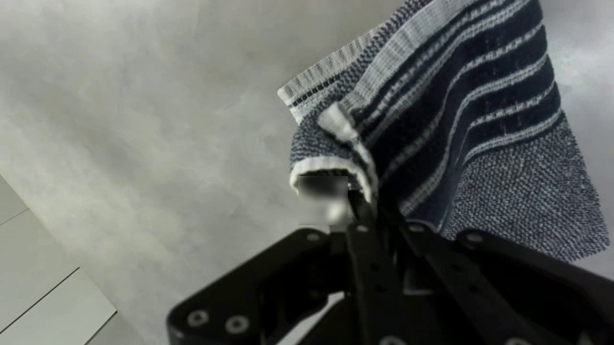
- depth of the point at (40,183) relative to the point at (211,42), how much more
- The distance from the camera to the point at (40,183) exceeds that to the point at (211,42) by 18.8 cm.
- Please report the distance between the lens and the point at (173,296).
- The estimated depth of the point at (173,296) from the camera is 54.8 cm.
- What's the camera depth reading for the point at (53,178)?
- In camera coordinates, the point at (53,178) has a depth of 49.7 cm.
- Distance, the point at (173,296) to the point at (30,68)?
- A string stretched from the point at (173,296) to the point at (30,68) would measure 36.1 cm.
